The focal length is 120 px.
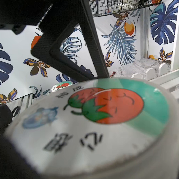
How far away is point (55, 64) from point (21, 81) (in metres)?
0.561

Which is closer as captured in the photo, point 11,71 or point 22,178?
point 22,178

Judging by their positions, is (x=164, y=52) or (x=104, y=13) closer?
(x=104, y=13)

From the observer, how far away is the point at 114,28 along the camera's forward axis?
2.108 feet

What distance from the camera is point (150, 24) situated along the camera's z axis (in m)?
0.641

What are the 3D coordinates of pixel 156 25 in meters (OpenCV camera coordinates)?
(0.387, -0.348, 0.610)

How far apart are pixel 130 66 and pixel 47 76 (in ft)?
1.516

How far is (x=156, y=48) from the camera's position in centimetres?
66.3

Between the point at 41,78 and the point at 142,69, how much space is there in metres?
0.528

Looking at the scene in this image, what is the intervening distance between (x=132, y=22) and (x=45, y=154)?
2.566 feet

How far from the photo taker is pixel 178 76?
244mm

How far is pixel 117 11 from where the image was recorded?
1.585ft

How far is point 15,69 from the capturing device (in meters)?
0.577

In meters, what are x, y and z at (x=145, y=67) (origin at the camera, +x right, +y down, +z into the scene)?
(0.319, -0.119, 0.614)

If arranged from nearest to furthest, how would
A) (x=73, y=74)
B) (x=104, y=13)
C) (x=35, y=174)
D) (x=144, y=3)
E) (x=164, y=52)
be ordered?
(x=35, y=174)
(x=73, y=74)
(x=104, y=13)
(x=144, y=3)
(x=164, y=52)

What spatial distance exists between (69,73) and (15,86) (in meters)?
0.578

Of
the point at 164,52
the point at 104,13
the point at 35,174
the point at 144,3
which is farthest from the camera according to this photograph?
the point at 164,52

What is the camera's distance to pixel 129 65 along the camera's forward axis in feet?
2.229

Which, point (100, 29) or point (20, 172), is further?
point (100, 29)

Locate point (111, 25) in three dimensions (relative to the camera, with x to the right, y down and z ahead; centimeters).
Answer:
(12.8, -33.6, 63.2)

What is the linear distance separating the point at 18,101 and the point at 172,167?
0.668 meters

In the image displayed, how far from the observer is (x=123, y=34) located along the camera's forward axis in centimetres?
67.3

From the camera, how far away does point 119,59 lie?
730 millimetres
